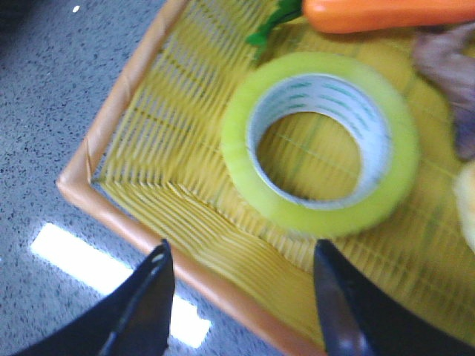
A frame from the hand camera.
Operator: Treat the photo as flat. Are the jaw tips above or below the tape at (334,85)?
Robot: Below.
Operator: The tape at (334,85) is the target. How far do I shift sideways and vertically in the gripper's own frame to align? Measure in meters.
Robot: 0.060m to the right, 0.041m up.
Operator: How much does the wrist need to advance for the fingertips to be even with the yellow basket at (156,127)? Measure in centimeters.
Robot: 13.8cm.
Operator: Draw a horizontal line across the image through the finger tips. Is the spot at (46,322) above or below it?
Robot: Below.
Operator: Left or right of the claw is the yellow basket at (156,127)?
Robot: Left.
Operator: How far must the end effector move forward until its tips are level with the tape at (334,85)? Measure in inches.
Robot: 5.2in.
